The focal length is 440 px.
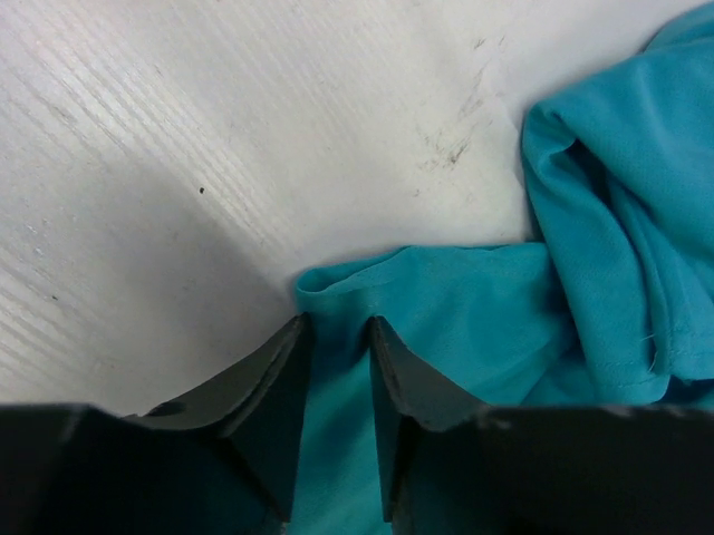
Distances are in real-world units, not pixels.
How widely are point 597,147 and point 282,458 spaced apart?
0.509 ft

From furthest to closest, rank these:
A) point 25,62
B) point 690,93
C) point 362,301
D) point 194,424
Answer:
point 690,93, point 362,301, point 25,62, point 194,424

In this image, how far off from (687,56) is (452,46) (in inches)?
3.86

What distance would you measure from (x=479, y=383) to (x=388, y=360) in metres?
0.101

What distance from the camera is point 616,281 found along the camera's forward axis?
0.169 metres

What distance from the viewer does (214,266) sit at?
13.6cm

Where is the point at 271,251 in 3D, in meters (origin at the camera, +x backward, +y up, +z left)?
(-0.143, 0.007, 0.027)

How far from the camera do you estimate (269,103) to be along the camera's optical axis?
0.136 m

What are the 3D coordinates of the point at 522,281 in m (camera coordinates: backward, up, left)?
(-0.186, -0.004, -0.071)

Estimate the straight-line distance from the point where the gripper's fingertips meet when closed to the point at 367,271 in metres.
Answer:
0.020

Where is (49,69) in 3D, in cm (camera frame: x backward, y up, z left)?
(-11.0, 5.2, 7.8)

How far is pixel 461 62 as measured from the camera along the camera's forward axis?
0.540 feet

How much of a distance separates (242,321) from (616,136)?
151 mm

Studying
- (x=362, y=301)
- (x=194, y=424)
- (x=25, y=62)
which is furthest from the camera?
(x=362, y=301)

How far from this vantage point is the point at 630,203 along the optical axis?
0.172 m

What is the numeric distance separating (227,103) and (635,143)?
5.77 inches

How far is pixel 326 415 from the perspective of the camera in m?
0.160

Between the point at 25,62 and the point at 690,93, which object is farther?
the point at 690,93

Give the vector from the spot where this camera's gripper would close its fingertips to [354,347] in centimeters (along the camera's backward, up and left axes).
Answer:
(-0.8, -1.0, -0.5)

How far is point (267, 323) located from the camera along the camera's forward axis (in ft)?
0.481

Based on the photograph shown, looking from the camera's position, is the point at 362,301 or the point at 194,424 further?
the point at 362,301

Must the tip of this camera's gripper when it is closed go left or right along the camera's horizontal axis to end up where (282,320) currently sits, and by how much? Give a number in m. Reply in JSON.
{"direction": "left", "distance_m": 0.019}

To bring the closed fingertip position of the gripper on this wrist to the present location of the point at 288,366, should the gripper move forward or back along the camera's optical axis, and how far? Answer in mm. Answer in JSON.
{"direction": "back", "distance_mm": 45}

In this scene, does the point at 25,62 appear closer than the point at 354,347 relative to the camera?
Yes

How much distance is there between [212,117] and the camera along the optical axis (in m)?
0.129

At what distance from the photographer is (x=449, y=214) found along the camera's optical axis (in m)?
0.173

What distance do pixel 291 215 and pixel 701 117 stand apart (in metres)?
0.170
